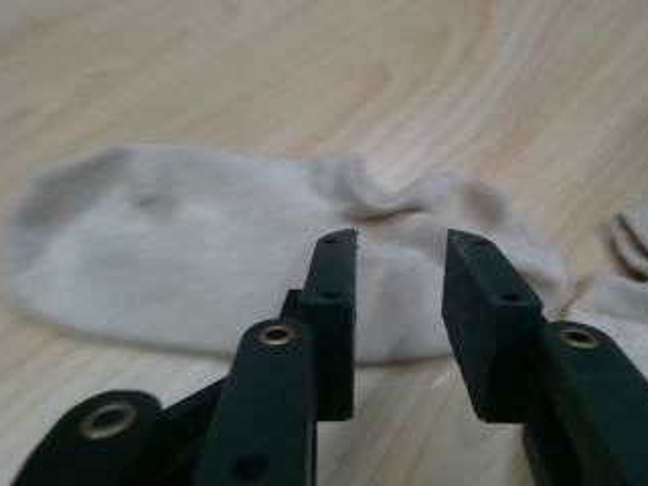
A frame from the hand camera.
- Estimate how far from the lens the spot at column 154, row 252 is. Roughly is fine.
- Around 16 cm.
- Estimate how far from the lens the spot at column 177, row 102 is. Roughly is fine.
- Around 21 cm.
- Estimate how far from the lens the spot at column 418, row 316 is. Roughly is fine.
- Around 14 cm.
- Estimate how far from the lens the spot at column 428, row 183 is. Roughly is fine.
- Around 17 cm.
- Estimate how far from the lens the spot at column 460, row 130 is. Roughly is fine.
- Around 19 cm.
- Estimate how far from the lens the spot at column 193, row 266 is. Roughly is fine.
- Around 16 cm.
